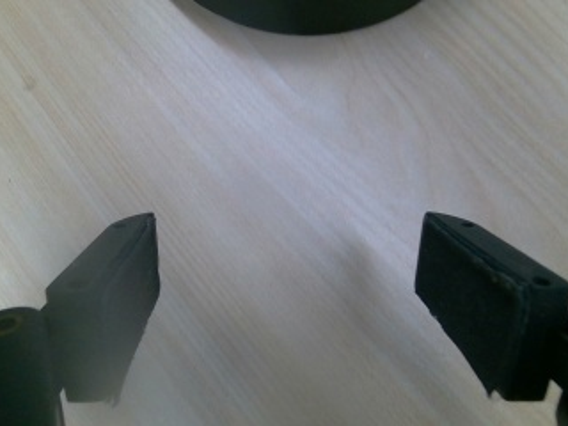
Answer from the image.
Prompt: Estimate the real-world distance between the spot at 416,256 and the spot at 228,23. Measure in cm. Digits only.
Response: 11.8

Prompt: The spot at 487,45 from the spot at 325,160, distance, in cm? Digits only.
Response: 7.8

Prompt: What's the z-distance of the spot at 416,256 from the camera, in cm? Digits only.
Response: 14.5

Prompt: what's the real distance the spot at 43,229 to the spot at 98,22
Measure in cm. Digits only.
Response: 9.0

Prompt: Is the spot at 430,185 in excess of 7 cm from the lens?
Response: Yes.

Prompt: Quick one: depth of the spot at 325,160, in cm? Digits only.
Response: 14.9

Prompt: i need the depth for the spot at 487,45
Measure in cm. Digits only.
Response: 15.6

